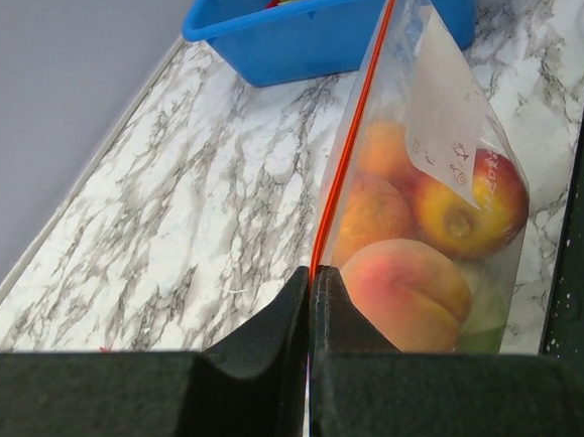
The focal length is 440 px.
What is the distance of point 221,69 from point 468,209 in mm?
613

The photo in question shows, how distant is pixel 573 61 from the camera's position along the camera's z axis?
17.09 inches

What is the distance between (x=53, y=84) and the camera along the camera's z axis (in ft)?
2.428

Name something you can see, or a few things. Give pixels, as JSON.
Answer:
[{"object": "clear bag", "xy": [438, 106]}]

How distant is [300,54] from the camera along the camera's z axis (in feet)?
1.891

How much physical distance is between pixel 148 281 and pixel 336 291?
19.08 inches

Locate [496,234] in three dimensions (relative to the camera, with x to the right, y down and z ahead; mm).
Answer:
(121, 9, 246)

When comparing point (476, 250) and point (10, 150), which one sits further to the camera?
point (10, 150)

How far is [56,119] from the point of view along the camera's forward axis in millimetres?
752

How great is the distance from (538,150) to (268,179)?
308 millimetres

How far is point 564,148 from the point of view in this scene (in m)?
0.389

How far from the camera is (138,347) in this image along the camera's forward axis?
50.7 cm

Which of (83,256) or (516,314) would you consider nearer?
(516,314)

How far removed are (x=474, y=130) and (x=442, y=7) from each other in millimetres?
280

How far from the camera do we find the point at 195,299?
19.97 inches

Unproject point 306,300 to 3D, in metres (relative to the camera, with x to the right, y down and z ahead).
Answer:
(0.004, 0.021, 0.113)

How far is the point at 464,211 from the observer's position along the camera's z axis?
22.7 cm
